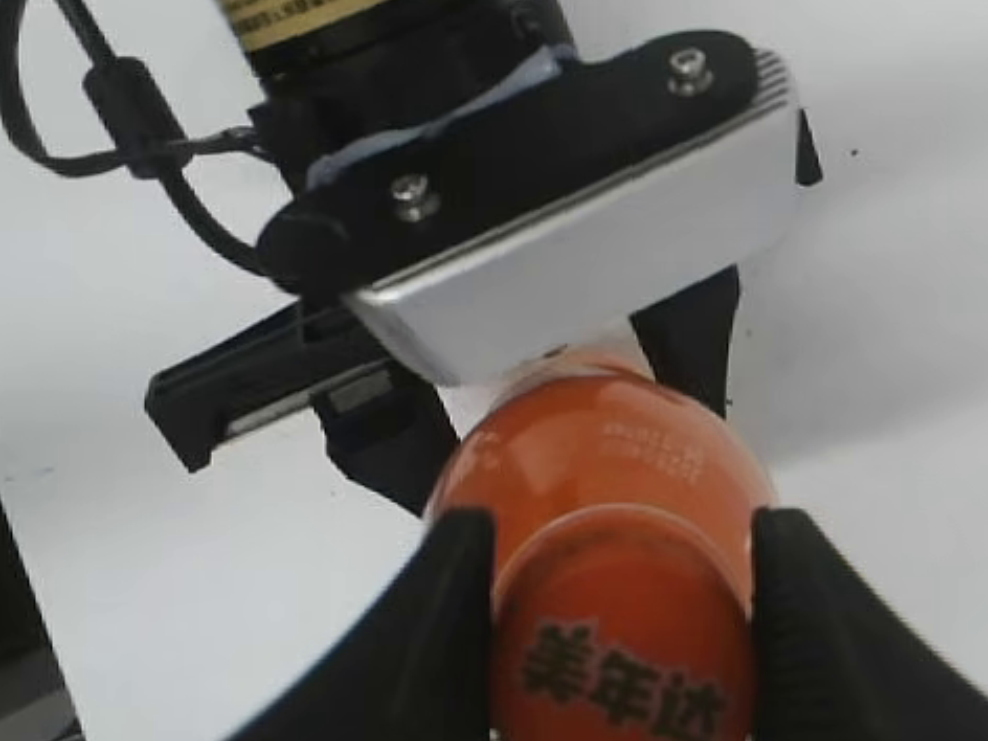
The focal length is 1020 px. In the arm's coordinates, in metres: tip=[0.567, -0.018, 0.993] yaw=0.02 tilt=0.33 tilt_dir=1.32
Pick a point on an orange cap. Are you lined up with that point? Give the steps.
Orange cap: at (626, 689)
Spot straight below the gripper: (627, 587)
Error right in the picture ≈ 0.000 m
Error up in the picture ≈ -0.011 m
Picture right, in the arm's axes = (cos(yaw), sin(yaw)) = (cos(0.02), sin(0.02)) = (1.000, 0.020)
Picture up, in the arm's axes = (-sin(yaw), cos(yaw)) = (-0.020, 1.000)
Move = error right * picture right + error up * picture up = 0.000 * (1.000, 0.020) + (-0.011) * (-0.020, 1.000) = (0.000, -0.011) m
New position = tip + move = (0.567, -0.018) + (0.000, -0.011) = (0.567, -0.029) m
Length of the move = sqrt(0.000^2 + (-0.011)^2) = 0.011 m
Lined up (within 0.02 m)? 0.011 < 0.02, so yes
